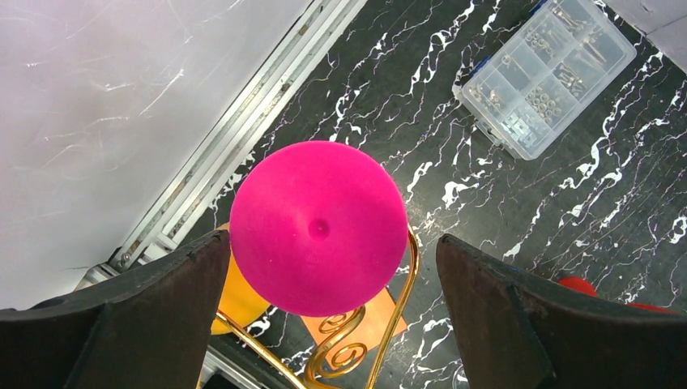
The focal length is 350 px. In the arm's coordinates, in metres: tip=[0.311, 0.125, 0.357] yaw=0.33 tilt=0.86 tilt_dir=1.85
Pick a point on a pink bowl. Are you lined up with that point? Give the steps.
Pink bowl: pixel (318, 219)
Where the gripper would land if lowered vertically: (331, 239)
Offset right in the image ≈ -0.005 m
Offset up in the image ≈ 0.009 m
Image right, in the arm's axes = (cos(yaw), sin(yaw)) = (cos(0.33), sin(0.33)) = (0.946, 0.324)
Image up, in the arm's axes = (-sin(yaw), cos(yaw)) = (-0.324, 0.946)
Move = offset right × image right + offset up × image up = -0.005 × (0.946, 0.324) + 0.009 × (-0.324, 0.946) = (-0.008, 0.007) m
Goal = tip + move = (0.311, 0.125) + (-0.008, 0.007) = (0.303, 0.132) m
Length of the move = √((-0.008)² + 0.007²) = 0.011 m
Lined up (within 0.02 m)? 0.011 < 0.02, so yes
